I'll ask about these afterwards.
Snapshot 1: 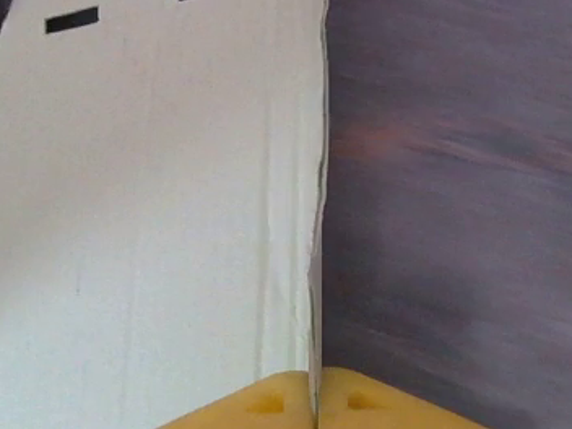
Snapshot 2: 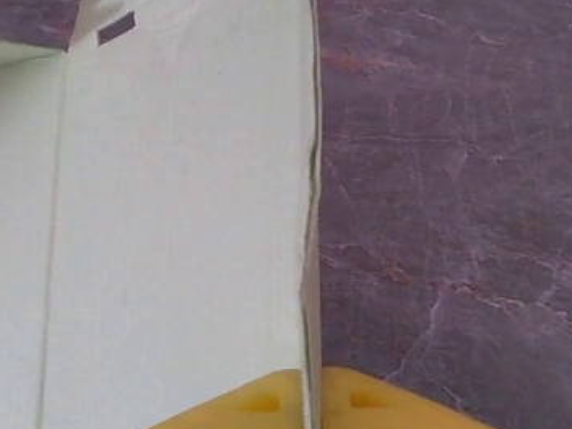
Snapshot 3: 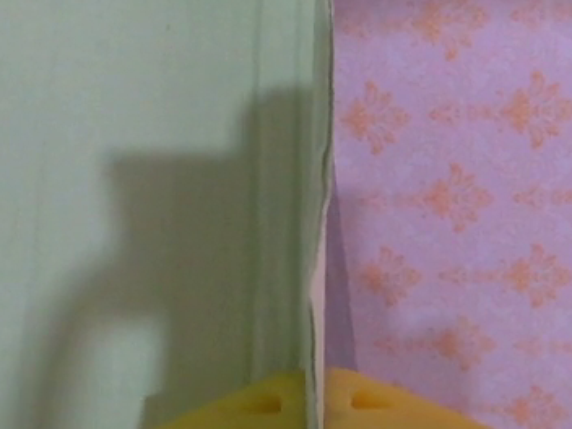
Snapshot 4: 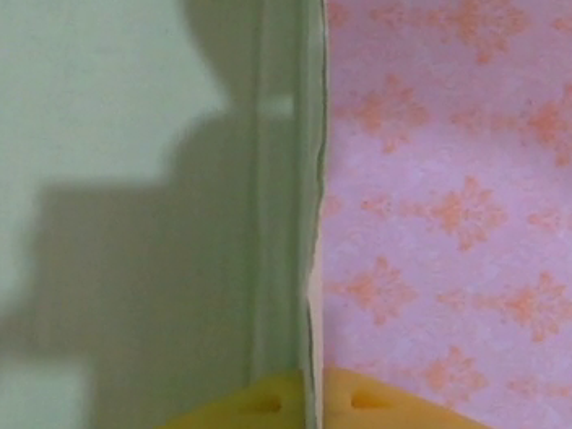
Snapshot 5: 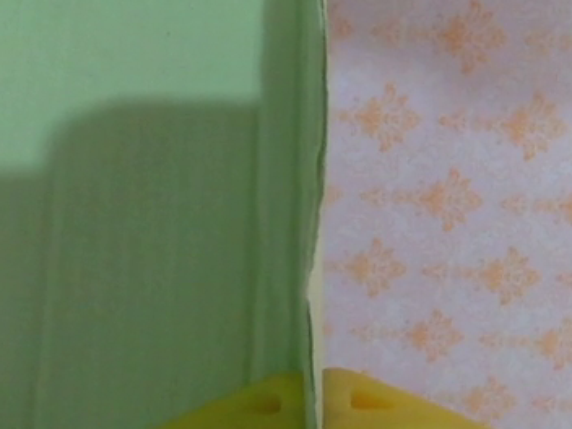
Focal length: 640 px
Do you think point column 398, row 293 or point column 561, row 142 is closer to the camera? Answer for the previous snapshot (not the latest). Looks like point column 561, row 142.
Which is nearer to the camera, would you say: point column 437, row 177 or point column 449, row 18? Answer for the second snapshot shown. point column 437, row 177
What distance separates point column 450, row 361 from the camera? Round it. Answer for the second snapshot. It's roughly 21 cm from the lens.
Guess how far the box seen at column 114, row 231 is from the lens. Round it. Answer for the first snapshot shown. It's about 15 cm away.
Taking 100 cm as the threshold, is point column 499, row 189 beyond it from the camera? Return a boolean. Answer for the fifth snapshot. false
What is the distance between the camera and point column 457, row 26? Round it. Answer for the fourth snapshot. 42 cm from the camera.
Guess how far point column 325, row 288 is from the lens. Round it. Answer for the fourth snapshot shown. Looks like 52 cm.
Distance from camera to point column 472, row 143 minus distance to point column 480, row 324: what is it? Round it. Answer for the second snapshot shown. Roughly 4 cm farther from the camera.
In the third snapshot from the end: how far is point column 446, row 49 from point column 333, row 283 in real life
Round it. Somewhere around 21 cm.
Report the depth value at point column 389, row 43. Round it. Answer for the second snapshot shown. About 29 cm.
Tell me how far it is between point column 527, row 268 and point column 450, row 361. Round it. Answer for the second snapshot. About 4 cm, straight-line.
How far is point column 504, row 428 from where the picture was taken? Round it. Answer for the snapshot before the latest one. 53 cm.
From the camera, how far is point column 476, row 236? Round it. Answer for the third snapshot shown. Roughly 52 cm from the viewpoint.
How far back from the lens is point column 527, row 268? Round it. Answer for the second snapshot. 22 cm or so.
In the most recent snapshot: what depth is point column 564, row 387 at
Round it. Approximately 63 cm.
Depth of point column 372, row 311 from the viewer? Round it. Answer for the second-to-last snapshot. 52 cm or so.
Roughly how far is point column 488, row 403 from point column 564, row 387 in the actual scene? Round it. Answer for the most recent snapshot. Somewhere around 8 cm.
